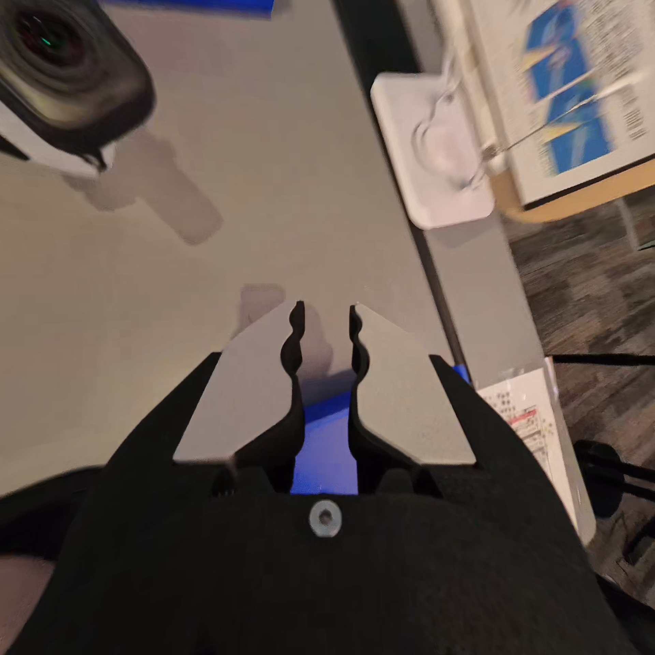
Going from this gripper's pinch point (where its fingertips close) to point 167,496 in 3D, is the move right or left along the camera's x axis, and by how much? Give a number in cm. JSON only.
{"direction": "left", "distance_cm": 3.1}

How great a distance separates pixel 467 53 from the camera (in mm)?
255

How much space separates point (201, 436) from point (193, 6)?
475mm

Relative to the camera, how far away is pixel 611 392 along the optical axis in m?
1.666

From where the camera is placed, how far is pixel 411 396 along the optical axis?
7.8cm

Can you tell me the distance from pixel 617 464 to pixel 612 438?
1525 mm

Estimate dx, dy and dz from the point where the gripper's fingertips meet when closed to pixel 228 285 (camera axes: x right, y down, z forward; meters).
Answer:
(-0.107, -0.035, 0.156)

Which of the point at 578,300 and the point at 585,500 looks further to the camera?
the point at 578,300

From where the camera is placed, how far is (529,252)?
60.54 inches

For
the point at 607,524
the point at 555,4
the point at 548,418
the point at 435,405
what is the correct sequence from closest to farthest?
the point at 435,405 < the point at 555,4 < the point at 548,418 < the point at 607,524

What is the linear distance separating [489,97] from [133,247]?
364mm

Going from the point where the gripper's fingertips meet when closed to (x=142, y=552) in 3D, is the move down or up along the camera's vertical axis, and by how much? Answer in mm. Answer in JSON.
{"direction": "down", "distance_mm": 46}

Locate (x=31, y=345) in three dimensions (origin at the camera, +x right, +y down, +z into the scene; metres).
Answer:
(-0.258, 0.016, 0.240)

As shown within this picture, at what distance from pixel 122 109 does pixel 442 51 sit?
1.854ft

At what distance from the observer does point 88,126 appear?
9.3 cm

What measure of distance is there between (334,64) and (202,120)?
20.4cm

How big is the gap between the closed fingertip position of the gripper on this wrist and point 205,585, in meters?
0.114

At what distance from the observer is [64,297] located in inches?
9.86

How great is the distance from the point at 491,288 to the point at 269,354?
0.437 m

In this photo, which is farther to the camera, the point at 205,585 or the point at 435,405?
the point at 435,405

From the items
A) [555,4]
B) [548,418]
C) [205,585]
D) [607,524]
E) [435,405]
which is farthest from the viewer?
[607,524]

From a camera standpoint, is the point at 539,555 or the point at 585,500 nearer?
the point at 539,555

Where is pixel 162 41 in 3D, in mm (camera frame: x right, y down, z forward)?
(-180, -311, 299)

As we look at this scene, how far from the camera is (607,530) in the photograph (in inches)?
60.23

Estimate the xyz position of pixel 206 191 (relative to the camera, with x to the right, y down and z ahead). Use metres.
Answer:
(-0.132, -0.148, 0.300)

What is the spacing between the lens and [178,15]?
1.012 feet

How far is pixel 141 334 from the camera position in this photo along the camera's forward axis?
0.877ft
